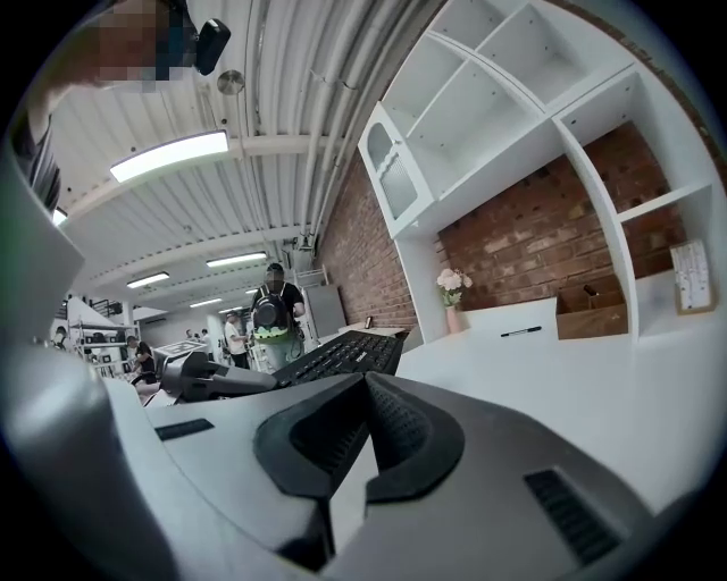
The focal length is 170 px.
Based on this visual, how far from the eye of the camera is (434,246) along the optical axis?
0.890m

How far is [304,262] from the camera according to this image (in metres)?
4.188

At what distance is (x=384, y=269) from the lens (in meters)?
1.558

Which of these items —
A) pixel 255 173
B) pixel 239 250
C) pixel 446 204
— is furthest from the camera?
pixel 239 250

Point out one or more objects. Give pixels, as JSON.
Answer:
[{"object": "people", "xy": [274, 312]}]

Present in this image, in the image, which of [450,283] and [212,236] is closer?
[450,283]

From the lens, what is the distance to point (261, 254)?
3.074m

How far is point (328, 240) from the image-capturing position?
299.2cm

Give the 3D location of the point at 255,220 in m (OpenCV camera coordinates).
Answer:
(-2.035, -1.243, 2.713)

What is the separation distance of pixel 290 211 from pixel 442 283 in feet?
9.972

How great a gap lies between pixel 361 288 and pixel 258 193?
2.103m

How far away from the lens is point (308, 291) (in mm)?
2686

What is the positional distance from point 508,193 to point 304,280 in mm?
3352

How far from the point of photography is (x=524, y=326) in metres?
0.515

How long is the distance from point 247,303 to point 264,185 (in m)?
3.308

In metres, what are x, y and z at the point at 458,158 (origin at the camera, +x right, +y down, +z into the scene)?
(0.420, -0.593, 0.615)

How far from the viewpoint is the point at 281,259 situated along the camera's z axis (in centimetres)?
408.9
